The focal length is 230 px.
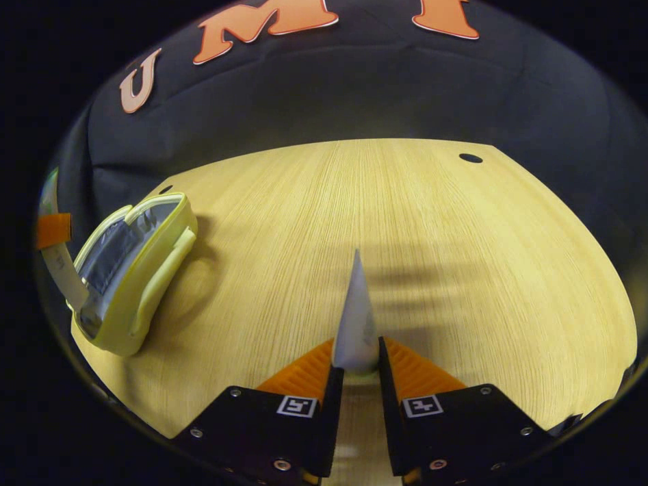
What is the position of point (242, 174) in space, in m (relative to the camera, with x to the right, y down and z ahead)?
(-0.197, -0.182, 0.471)

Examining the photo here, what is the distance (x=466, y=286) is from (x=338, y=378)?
155 mm

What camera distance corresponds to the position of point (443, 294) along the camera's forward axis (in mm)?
172

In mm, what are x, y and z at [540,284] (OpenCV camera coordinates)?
(228, 50, 143)

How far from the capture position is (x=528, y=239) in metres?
0.19

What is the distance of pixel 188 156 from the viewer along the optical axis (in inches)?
22.33

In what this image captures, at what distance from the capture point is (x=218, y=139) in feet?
1.70

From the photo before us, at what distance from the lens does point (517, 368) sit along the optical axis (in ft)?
0.32

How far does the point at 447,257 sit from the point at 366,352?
5.95 inches

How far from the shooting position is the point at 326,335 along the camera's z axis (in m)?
0.17

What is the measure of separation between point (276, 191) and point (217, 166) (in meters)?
0.35

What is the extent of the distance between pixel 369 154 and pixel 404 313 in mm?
379

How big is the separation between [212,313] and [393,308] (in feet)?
0.61

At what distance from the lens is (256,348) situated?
17.2 cm

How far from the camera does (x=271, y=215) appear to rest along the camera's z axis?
0.32 m

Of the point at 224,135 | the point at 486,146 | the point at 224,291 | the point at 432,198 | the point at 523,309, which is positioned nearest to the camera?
the point at 523,309

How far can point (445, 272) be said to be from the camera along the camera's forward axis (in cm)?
18.9

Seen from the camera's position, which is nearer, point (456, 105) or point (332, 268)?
point (332, 268)

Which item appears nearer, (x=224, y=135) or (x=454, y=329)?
(x=454, y=329)

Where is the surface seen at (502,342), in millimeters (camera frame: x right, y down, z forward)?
(147, 97, 120)

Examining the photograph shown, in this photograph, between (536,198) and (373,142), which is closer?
(536,198)

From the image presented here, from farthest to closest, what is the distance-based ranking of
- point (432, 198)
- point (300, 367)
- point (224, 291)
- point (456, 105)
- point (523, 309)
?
point (456, 105) > point (432, 198) > point (224, 291) > point (523, 309) > point (300, 367)

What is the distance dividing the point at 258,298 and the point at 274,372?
8.7 centimetres
